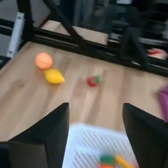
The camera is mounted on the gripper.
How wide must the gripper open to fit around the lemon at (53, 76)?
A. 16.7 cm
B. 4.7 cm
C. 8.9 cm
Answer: B. 4.7 cm
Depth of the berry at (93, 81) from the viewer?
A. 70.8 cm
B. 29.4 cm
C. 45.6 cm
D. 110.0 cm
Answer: C. 45.6 cm
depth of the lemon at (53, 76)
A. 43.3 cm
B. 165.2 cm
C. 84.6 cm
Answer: A. 43.3 cm
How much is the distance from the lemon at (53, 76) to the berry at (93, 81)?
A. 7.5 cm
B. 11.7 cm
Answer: B. 11.7 cm
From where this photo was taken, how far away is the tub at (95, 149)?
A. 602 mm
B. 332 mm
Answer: B. 332 mm
